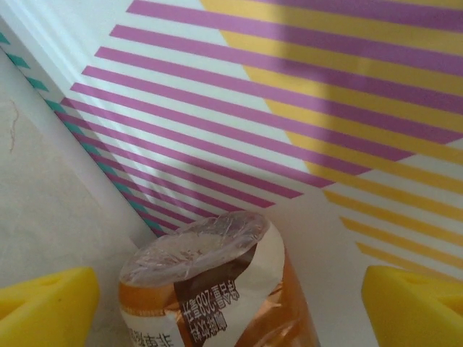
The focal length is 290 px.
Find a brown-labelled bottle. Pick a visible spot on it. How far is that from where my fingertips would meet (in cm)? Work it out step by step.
Where the fingertips would meet: at (229, 281), depth ≈ 9.3 cm
Brown-labelled bottle: at (210, 267), depth ≈ 8.0 cm
Forward = object depth - fingertip depth = 8.0 - 9.3 = -1.3 cm
Right of the fingertips ≈ -0.6 cm
Down from the fingertips ≈ -0.9 cm
Straight-line distance = √(forward² + right² + down²) = √((-1.3)² + (-0.6)² + (-0.9)²) = 1.7 cm
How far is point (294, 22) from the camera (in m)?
0.076
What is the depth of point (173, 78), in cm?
10.0
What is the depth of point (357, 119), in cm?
8.2
